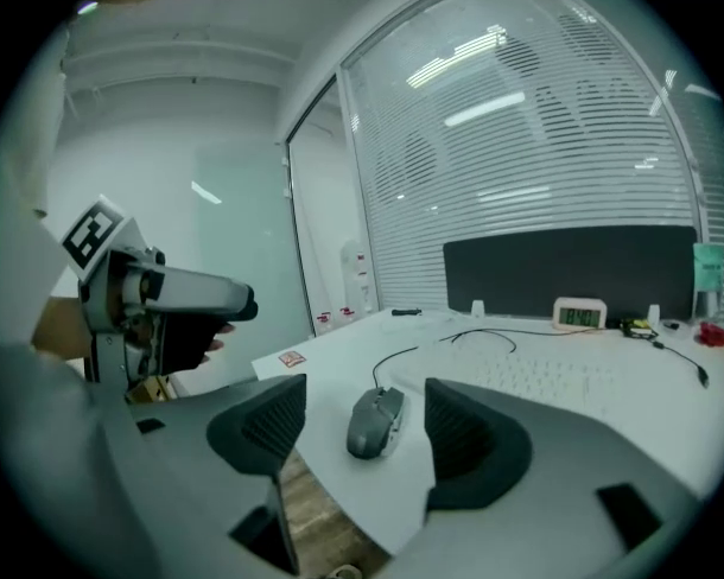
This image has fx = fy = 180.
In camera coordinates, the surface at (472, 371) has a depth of 0.9 ft.
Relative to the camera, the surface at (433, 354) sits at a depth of 1.0 ft.
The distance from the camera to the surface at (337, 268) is 6.9 ft.
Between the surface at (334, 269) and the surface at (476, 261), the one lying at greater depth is the surface at (334, 269).
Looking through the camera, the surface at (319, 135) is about 6.3 ft away.
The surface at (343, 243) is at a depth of 7.1 ft.
